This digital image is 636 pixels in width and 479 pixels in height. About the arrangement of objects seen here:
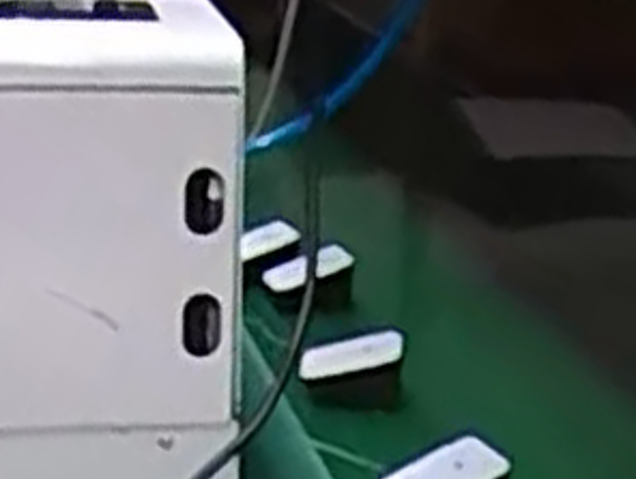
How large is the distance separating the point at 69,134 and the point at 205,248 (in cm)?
9.0

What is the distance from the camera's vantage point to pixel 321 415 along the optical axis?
104.8 centimetres

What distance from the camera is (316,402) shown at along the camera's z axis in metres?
1.050

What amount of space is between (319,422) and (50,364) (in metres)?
0.317

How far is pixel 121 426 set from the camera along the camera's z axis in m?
0.784

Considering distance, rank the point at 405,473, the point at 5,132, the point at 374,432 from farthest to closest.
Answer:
the point at 374,432 > the point at 405,473 > the point at 5,132

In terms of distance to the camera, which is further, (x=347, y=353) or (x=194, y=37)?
(x=347, y=353)

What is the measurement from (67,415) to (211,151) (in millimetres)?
154

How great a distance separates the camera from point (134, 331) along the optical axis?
30.54 inches

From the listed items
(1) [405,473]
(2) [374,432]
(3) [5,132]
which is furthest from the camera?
(2) [374,432]

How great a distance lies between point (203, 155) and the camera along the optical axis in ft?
2.487

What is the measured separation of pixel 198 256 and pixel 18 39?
139 mm

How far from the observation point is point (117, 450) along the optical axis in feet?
2.580

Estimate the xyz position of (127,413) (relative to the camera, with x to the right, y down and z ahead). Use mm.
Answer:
(-98, 90, 783)

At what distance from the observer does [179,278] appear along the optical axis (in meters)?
0.774

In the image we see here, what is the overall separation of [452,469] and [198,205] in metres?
0.230

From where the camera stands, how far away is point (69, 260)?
2.482ft

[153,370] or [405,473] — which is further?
[405,473]

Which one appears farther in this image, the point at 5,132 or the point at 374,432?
the point at 374,432

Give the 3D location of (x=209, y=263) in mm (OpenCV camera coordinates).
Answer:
(-55, 12, 777)

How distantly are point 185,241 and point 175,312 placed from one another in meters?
0.038

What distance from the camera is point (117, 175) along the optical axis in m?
0.752

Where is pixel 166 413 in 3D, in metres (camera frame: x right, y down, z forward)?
(-0.078, 0.090, 0.787)
